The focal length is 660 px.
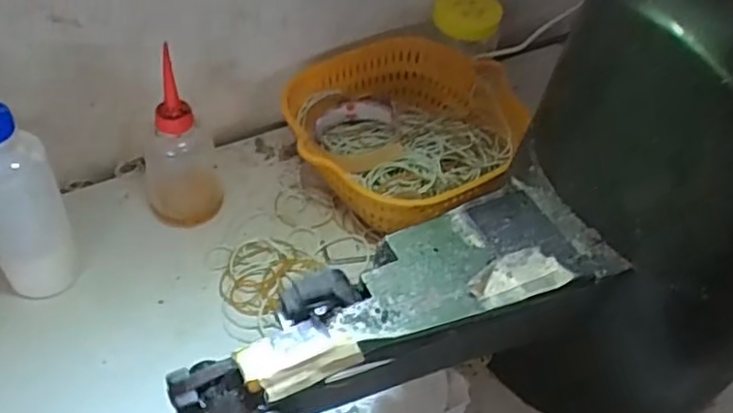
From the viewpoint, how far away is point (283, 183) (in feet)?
2.073

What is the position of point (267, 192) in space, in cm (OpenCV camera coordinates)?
(-9.4, -1.3, 62.5)

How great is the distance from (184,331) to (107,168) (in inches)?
7.43

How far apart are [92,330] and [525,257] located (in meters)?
0.346

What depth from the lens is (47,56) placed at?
0.514 metres

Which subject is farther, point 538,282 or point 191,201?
point 191,201

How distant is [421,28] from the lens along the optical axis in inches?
27.10

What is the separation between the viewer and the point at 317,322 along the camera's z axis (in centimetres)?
33.5

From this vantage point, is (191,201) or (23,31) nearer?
(23,31)

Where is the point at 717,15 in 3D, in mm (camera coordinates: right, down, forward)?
(161, -87, 303)

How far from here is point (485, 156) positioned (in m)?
0.609

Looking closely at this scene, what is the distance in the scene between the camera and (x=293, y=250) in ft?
1.892

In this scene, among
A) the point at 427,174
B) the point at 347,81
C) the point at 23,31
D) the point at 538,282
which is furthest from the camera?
the point at 347,81

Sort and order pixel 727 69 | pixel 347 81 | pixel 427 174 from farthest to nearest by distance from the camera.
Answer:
1. pixel 347 81
2. pixel 427 174
3. pixel 727 69

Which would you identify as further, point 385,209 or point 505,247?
point 385,209

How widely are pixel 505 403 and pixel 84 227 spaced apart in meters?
0.386

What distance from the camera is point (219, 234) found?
59.0cm

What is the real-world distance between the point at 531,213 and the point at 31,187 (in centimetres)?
33.3

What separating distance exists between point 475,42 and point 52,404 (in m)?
0.503

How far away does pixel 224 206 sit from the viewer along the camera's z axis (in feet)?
1.999

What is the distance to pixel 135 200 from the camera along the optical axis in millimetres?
606

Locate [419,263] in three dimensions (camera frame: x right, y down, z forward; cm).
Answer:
(2.9, 3.2, 36.8)

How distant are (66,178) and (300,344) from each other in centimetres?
37.2
